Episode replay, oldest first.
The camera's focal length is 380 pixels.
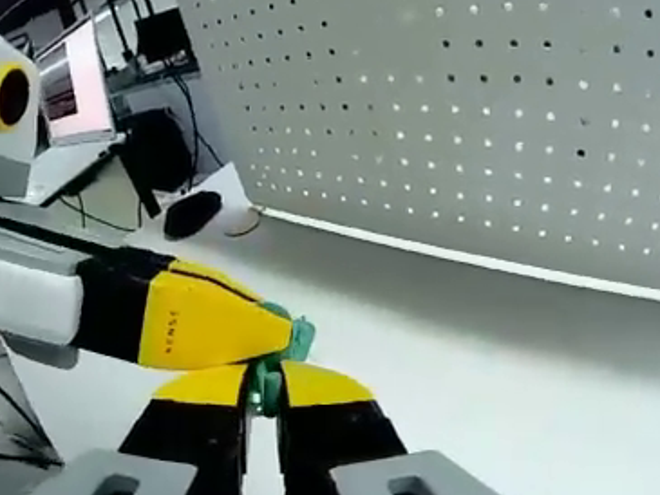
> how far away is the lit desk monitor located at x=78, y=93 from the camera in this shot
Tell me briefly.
Depth: 58.8cm.
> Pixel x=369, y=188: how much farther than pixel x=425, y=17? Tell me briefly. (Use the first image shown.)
14.3cm, approximately.
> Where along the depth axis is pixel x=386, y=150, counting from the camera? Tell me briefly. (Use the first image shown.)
The camera is 33.4cm from pixel x=386, y=150.
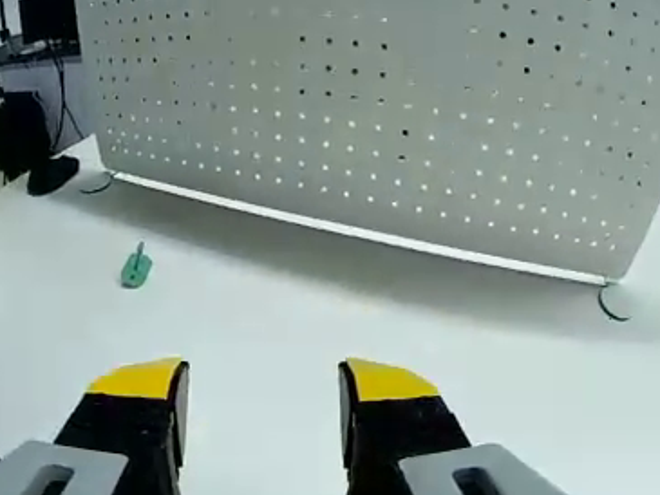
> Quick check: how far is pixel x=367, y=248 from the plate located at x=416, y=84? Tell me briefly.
Best guess: 17.7cm.
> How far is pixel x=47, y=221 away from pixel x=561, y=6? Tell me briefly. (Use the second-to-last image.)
My estimate is 30.3cm.
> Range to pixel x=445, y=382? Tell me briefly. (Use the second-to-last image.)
I'd estimate 27.1cm.
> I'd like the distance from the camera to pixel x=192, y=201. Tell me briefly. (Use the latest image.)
46.0cm from the camera.
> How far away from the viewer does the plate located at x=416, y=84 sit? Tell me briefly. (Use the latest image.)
Depth: 30.8cm.
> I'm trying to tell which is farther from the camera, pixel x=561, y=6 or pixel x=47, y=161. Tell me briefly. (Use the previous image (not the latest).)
My answer is pixel x=47, y=161.
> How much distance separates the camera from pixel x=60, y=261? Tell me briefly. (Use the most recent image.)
Somewhere near 34.4cm.
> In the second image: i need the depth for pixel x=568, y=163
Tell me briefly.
It's about 30.6cm away.
